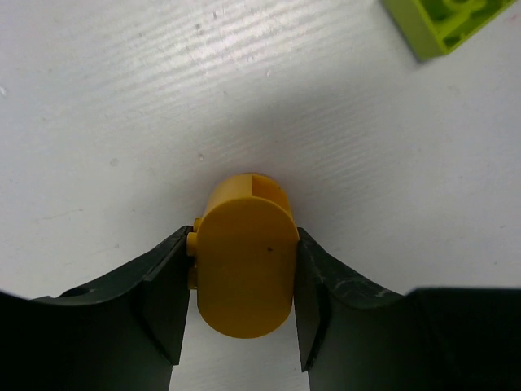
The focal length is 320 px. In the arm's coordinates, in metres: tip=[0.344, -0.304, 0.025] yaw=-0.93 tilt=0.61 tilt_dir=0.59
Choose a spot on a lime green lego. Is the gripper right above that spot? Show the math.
Lime green lego: pixel (435, 26)
Going straight down, the gripper lands at: (242, 234)
Error right in the image ≈ 0.071 m
Error up in the image ≈ 0.085 m
Image right, in the arm's axes = (cos(yaw), sin(yaw)) = (cos(-0.93), sin(-0.93)) = (0.598, -0.802)
Image up, in the arm's axes = (-sin(yaw), cos(yaw)) = (0.802, 0.598)
Move = error right × image right + error up × image up = 0.071 × (0.598, -0.802) + 0.085 × (0.802, 0.598) = (0.111, -0.006) m
Goal = tip + move = (0.344, -0.304) + (0.111, -0.006) = (0.455, -0.310) m
Distance to move = √(0.111² + (-0.006)²) = 0.111 m
Lined up (within 0.02 m)? 0.111 ≥ 0.02, so no
